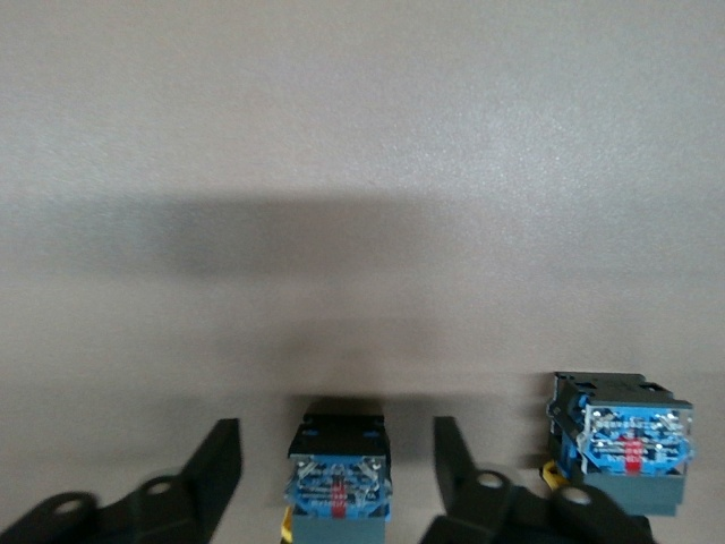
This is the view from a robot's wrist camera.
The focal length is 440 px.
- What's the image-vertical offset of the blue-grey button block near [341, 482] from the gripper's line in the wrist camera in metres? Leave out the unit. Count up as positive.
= -0.007
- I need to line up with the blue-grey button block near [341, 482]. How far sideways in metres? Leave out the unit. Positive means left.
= -0.003
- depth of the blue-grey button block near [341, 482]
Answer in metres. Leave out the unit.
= 0.145
